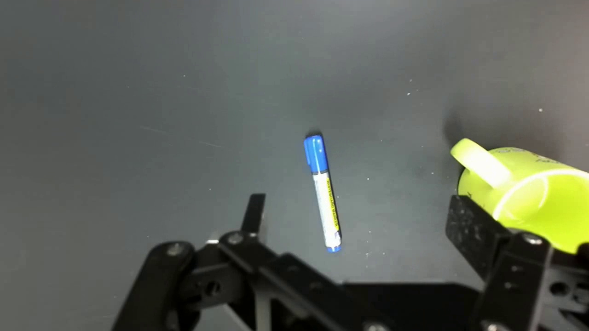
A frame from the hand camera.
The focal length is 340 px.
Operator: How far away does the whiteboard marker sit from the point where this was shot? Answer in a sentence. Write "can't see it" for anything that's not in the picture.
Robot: The camera sees the whiteboard marker at a depth of 36.3 cm.
